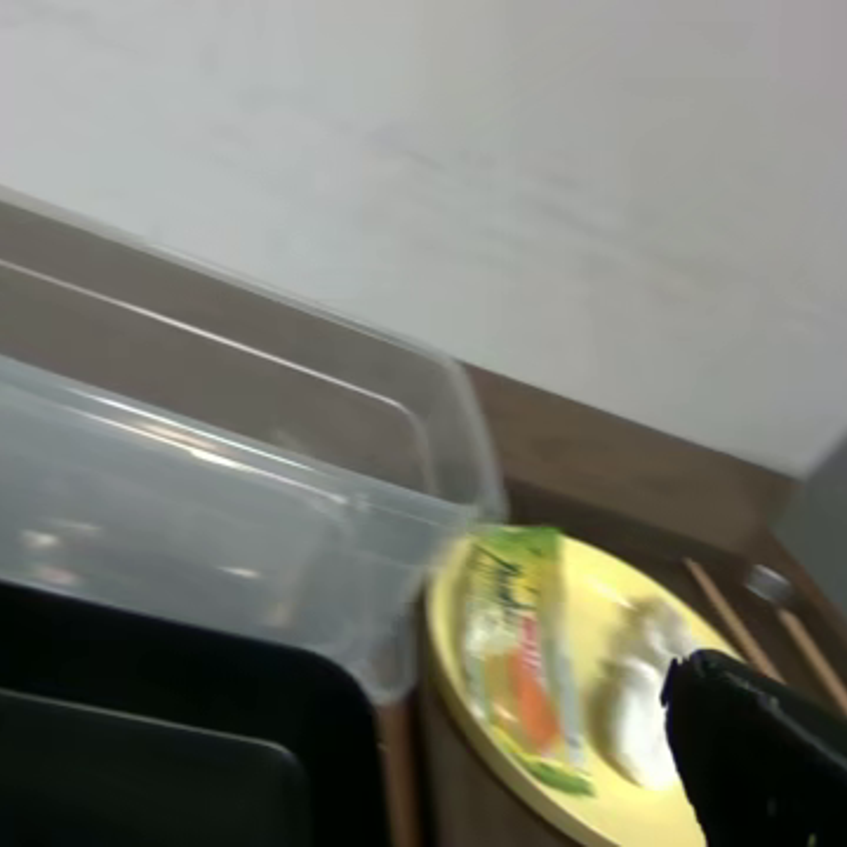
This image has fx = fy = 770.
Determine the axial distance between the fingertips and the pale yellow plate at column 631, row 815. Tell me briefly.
Estimated 13.5 cm.
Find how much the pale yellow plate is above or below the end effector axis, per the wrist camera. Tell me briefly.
20.3 cm down in the tool frame.
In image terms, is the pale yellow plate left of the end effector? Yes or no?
no
